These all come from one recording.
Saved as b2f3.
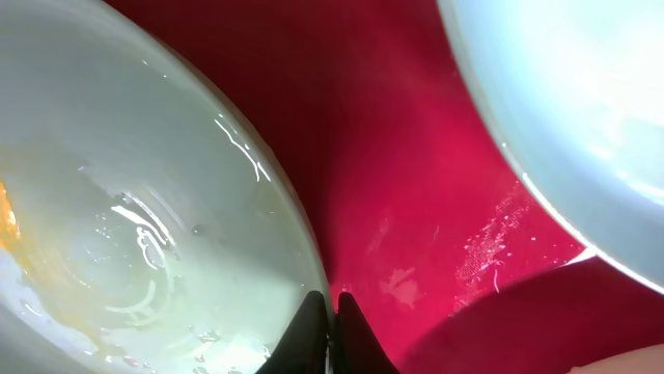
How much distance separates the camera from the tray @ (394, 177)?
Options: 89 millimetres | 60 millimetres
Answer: 89 millimetres
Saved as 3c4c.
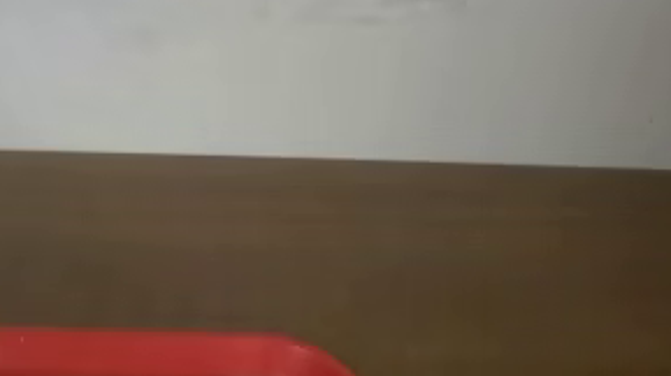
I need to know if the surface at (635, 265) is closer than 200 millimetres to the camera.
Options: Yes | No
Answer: No
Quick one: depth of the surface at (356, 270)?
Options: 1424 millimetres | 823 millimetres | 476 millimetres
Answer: 476 millimetres
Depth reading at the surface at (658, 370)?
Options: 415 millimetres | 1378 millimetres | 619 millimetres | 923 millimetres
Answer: 415 millimetres
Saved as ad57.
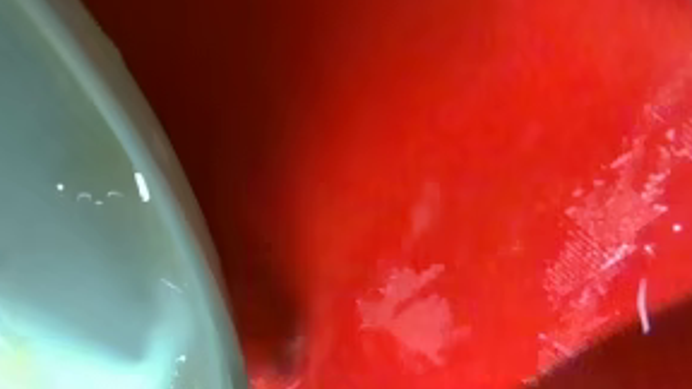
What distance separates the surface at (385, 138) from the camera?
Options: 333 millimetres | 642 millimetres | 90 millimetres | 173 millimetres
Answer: 90 millimetres
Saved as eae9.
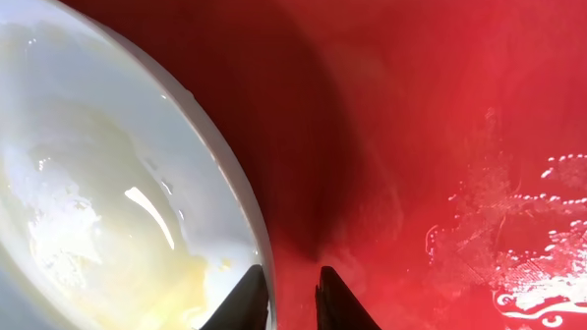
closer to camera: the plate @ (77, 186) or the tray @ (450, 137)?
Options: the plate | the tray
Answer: the tray
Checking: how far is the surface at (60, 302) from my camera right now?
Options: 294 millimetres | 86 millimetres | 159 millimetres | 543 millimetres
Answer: 159 millimetres
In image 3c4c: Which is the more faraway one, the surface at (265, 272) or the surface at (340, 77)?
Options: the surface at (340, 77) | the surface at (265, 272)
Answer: the surface at (340, 77)
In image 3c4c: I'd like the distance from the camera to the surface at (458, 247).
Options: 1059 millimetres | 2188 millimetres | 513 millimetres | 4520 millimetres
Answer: 513 millimetres
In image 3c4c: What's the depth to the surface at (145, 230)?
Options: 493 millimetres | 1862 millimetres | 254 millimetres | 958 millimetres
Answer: 493 millimetres
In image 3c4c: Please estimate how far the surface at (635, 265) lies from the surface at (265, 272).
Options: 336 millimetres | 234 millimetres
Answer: 234 millimetres
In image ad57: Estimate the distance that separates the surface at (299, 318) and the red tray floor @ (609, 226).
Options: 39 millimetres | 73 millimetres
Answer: 39 millimetres
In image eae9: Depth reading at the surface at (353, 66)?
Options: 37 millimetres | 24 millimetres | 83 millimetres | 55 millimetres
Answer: 83 millimetres
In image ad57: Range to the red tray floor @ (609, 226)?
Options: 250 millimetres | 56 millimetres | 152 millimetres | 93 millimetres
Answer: 93 millimetres
